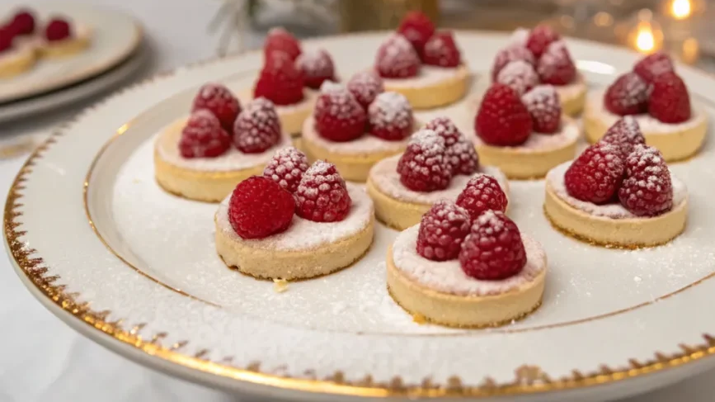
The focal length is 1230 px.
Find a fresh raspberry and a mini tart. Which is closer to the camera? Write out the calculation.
Fresh raspberry: pixel (646, 183), depth ≈ 43.6 cm
Mini tart: pixel (461, 289), depth ≈ 39.5 cm
Depths: 39.5 < 43.6
Closer: mini tart
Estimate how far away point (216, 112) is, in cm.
49.3
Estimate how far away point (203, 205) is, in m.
0.480
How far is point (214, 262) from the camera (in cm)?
44.0
